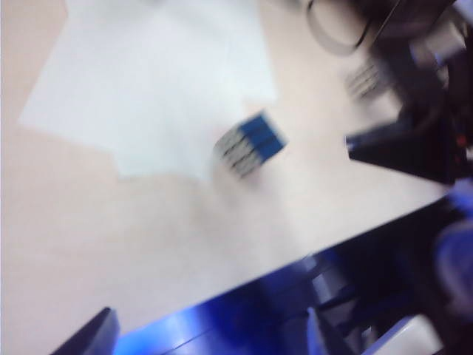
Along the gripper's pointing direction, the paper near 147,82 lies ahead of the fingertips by 0.369 m.
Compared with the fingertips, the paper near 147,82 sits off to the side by 0.116 m to the left.
